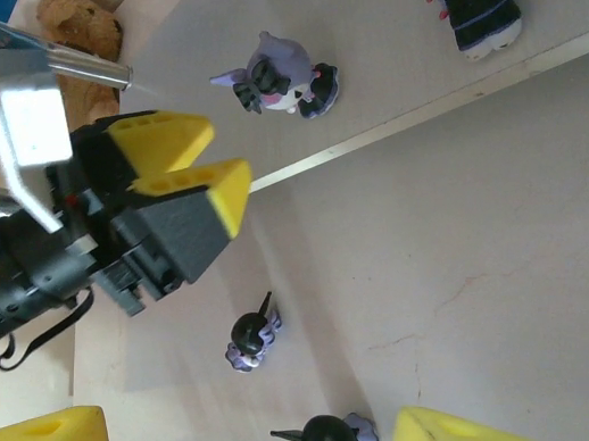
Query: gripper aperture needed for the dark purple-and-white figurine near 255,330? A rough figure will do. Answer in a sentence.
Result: It's about 35mm across.
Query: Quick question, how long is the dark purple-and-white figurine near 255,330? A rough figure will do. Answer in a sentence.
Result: That's around 58mm.
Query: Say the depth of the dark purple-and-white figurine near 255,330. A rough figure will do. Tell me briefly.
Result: Somewhere near 356mm.
